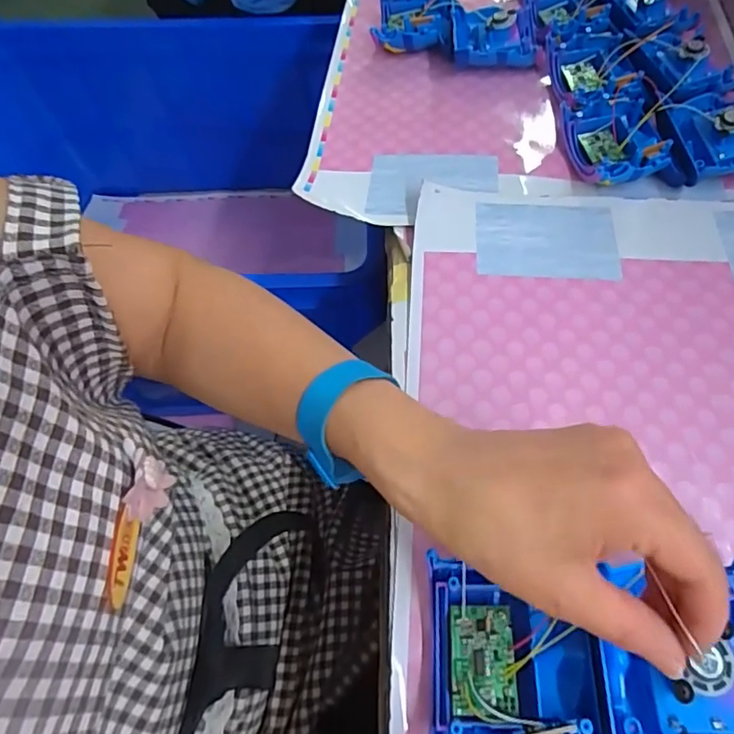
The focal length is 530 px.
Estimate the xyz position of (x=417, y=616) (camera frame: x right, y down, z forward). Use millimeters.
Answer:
(29, 125, 303)

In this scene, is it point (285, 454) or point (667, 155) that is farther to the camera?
point (285, 454)

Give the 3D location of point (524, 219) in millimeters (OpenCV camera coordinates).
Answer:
(128, -121, 407)

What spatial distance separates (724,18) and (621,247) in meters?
0.308

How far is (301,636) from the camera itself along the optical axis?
1.440ft

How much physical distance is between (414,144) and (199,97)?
55.3 cm

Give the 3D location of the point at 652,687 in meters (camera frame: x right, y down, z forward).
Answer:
(0.135, 0.146, 0.264)

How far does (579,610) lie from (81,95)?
996 millimetres

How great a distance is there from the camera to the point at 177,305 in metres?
0.307

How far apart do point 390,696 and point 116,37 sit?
34.93 inches

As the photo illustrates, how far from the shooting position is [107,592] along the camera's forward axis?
23.2 cm

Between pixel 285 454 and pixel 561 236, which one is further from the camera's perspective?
pixel 285 454

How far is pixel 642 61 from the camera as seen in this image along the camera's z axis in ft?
1.408

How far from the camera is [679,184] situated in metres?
0.400

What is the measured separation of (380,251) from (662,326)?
10.12 inches

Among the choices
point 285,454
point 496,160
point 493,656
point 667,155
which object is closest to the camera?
point 493,656

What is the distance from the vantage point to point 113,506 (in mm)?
238

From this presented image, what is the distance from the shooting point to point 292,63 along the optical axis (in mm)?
783

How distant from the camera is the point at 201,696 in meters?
0.369

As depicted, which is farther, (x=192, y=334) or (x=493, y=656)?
(x=192, y=334)

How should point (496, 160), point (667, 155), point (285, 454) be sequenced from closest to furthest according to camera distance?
point (667, 155) → point (496, 160) → point (285, 454)

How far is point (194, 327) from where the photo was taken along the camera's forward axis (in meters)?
0.305

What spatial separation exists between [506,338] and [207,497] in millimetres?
249
